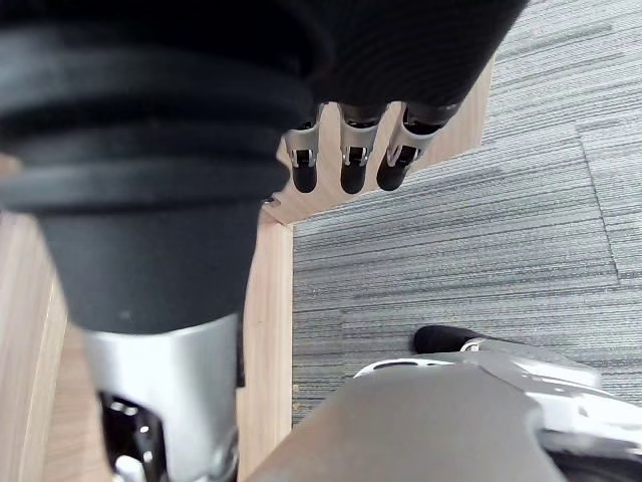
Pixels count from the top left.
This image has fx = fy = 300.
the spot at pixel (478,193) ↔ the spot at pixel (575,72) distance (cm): 31.7
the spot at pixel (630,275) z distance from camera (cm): 49.2
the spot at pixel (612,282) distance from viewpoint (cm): 49.9
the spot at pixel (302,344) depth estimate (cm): 68.7
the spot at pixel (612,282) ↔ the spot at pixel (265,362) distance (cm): 64.5
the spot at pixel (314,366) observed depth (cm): 66.2
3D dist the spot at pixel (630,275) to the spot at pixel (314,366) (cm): 58.6
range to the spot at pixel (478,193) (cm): 62.3
